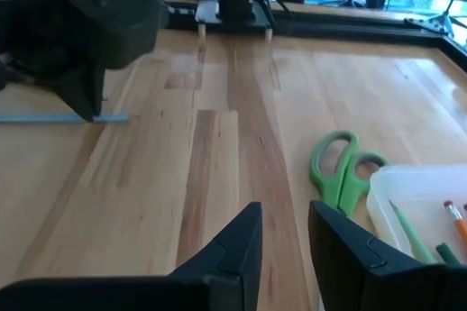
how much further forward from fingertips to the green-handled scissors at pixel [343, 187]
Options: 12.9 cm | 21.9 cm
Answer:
12.9 cm
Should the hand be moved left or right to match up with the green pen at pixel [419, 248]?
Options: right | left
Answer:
right
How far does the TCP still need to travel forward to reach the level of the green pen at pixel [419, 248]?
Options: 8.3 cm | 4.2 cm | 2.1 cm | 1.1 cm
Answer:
8.3 cm
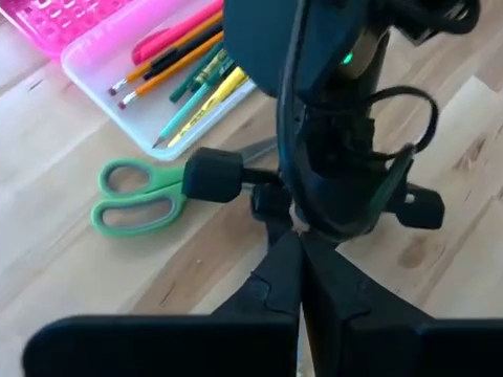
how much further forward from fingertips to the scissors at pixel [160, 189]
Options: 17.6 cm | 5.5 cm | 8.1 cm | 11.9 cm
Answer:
17.6 cm
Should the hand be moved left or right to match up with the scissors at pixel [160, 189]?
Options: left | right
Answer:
left
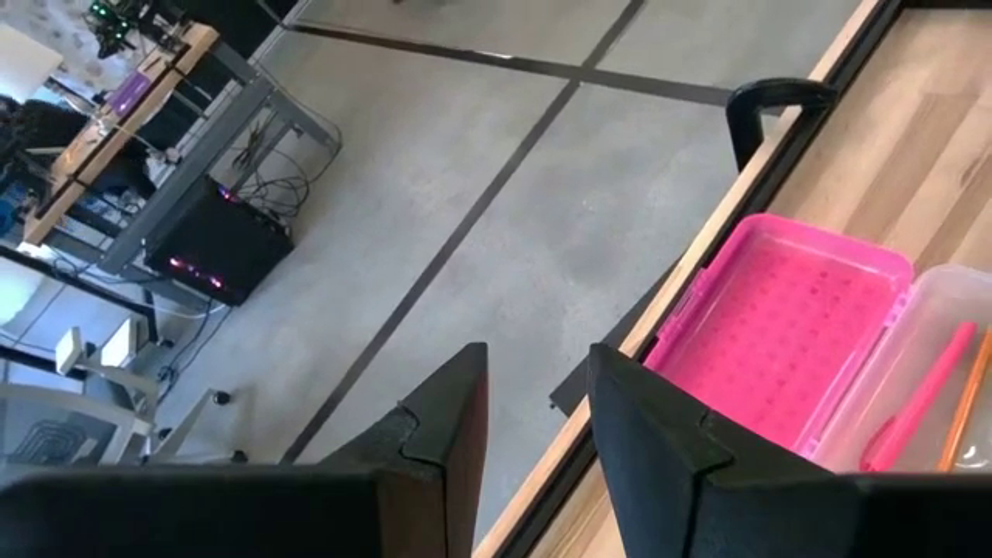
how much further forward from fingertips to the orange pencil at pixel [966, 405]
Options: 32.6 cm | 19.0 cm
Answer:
19.0 cm
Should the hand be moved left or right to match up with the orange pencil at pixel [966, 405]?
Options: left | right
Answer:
right
